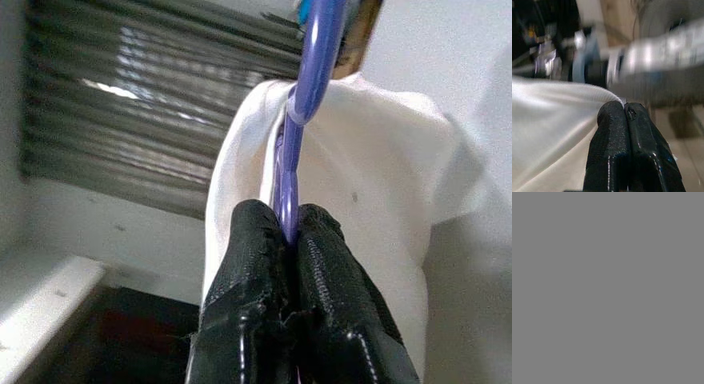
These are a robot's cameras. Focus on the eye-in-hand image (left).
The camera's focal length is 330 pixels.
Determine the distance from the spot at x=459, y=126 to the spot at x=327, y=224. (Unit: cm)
~27.4 centimeters
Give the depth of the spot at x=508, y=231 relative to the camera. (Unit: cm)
~21.4 centimeters
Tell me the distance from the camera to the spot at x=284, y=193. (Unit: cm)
~8.9 centimeters
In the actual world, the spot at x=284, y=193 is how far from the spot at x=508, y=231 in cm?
~20.5 centimeters
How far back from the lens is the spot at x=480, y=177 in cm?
~25.0 centimeters
